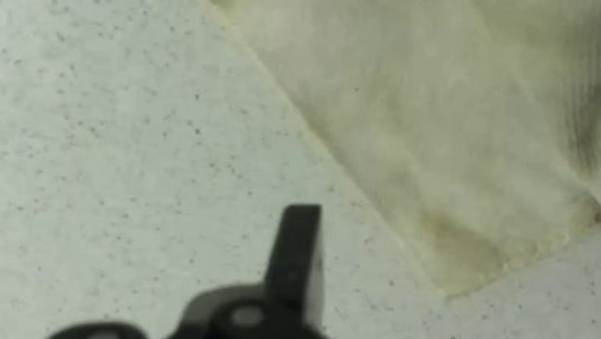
camera proximity point column 273, row 85 vs point column 294, row 217: point column 294, row 217
estimated depth of point column 495, row 252: 0.290 metres
depth at point column 206, row 121: 0.298 metres
depth reading for point column 422, row 335: 0.330 metres
3D dist point column 206, row 121 to point column 206, row 278: 0.074 metres
depth at point column 206, row 278: 0.340 metres
